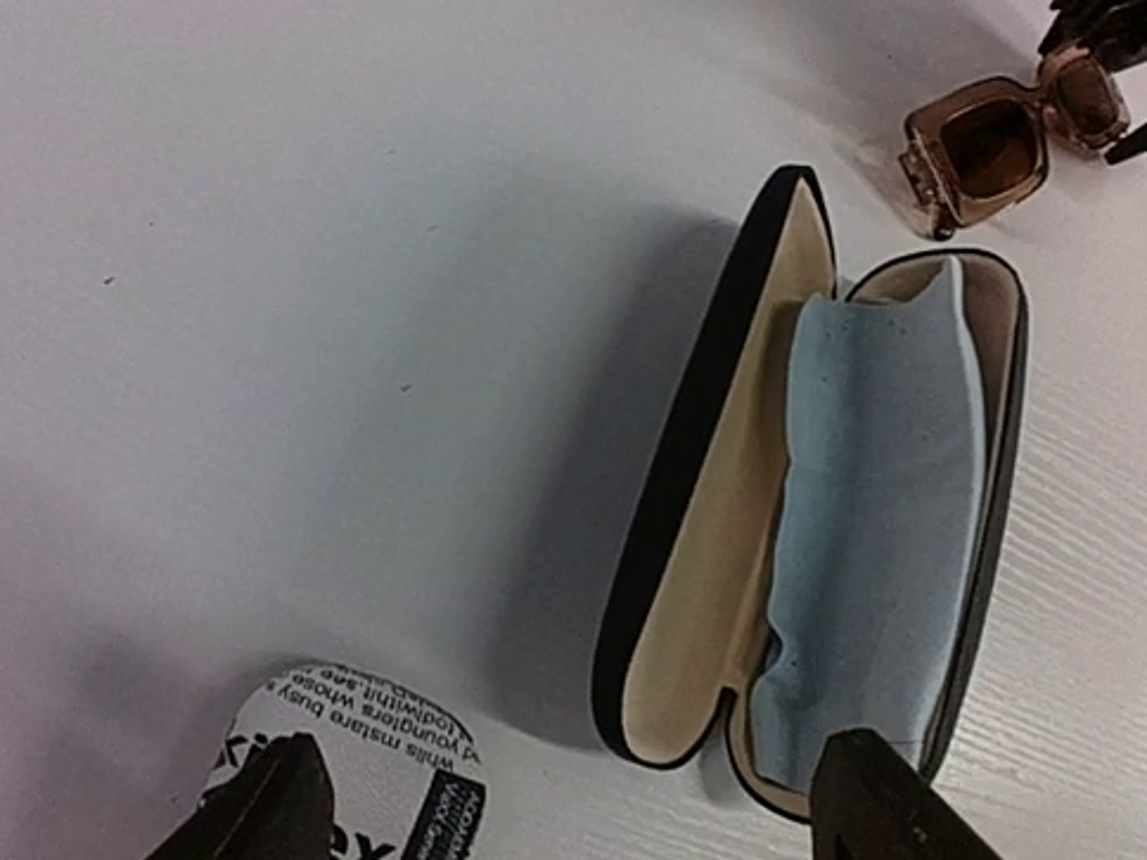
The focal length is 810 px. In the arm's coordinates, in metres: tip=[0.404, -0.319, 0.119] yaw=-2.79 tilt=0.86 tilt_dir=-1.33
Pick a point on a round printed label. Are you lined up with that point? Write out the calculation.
Round printed label: at (399, 756)
Where the gripper would land, going straight down: (514, 743)
Gap right in the image ≈ -0.026 m
Gap up in the image ≈ -0.002 m
Image right, in the arm's axes = (cos(yaw), sin(yaw)) = (cos(-2.79), sin(-2.79)) = (-0.939, -0.344)
Image up, in the arm's axes = (-sin(yaw), cos(yaw)) = (0.344, -0.939)
Move = gap right · image right + gap up · image up = -0.026 · (-0.939, -0.344) + (-0.002) · (0.344, -0.939) = (0.024, 0.011) m
Goal = tip + move = (0.404, -0.319) + (0.024, 0.011) = (0.428, -0.308) m
Distance to move = √(0.024² + 0.011²) = 0.026 m
Lined up (within 0.02 m)? 0.026 ≥ 0.02, so no
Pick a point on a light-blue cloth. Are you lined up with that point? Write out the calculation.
Light-blue cloth: at (885, 382)
Where the gripper would land, going straight down: (514, 743)
Gap right in the image ≈ 0.098 m
Gap up in the image ≈ 0.094 m
Image right, in the arm's axes = (cos(yaw), sin(yaw)) = (cos(-2.79), sin(-2.79)) = (-0.939, -0.344)
Image up, in the arm's axes = (-sin(yaw), cos(yaw)) = (0.344, -0.939)
Move = gap right · image right + gap up · image up = 0.098 · (-0.939, -0.344) + 0.094 · (0.344, -0.939) = (-0.060, -0.122) m
Goal = tip + move = (0.404, -0.319) + (-0.060, -0.122) = (0.344, -0.441) m
Distance to move = √((-0.060)² + (-0.122)²) = 0.136 m
Lined up (within 0.02 m)? 0.136 ≥ 0.02, so no
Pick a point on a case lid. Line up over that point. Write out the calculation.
Case lid: at (683, 638)
Where the gripper would land, going straight down: (514, 743)
Gap right in the image ≈ 0.036 m
Gap up in the image ≈ 0.025 m
Image right, in the arm's axes = (cos(yaw), sin(yaw)) = (cos(-2.79), sin(-2.79)) = (-0.939, -0.344)
Image up, in the arm's axes = (-sin(yaw), cos(yaw)) = (0.344, -0.939)
Move = gap right · image right + gap up · image up = 0.036 · (-0.939, -0.344) + 0.025 · (0.344, -0.939) = (-0.025, -0.036) m
Goal = tip + move = (0.404, -0.319) + (-0.025, -0.036) = (0.379, -0.355) m
Distance to move = √((-0.025)² + (-0.036)²) = 0.044 m
Already lined up (within 0.02 m)? 0.044 ≥ 0.02, so no
